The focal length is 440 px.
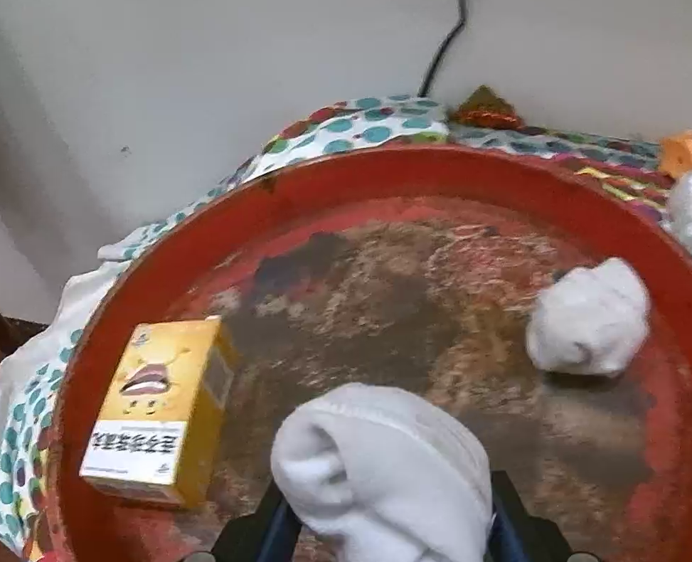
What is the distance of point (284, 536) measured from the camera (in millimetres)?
84

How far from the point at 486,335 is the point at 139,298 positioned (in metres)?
0.20

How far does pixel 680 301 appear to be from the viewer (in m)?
0.17

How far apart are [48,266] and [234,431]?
1.01 meters

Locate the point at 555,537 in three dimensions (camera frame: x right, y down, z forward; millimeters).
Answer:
(43, 52, 71)

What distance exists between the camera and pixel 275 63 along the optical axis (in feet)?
1.45

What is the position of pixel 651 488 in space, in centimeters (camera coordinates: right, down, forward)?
(12.2, 7.8, 12.8)

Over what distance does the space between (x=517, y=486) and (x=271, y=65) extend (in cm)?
46.6

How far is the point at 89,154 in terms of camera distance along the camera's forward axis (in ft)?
2.02

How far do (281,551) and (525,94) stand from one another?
16.88 inches

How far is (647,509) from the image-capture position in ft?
0.40

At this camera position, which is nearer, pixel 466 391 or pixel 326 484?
pixel 326 484

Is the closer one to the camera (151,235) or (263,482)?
(263,482)

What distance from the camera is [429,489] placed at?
0.256 ft

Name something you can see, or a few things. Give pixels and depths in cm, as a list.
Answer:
- yellow box (158,404): 16.7 cm
- rolled white sock (390,497): 7.7 cm

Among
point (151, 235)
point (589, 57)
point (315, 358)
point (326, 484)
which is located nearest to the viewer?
point (326, 484)

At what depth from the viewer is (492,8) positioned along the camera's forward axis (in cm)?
33.2

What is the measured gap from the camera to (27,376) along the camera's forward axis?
442mm
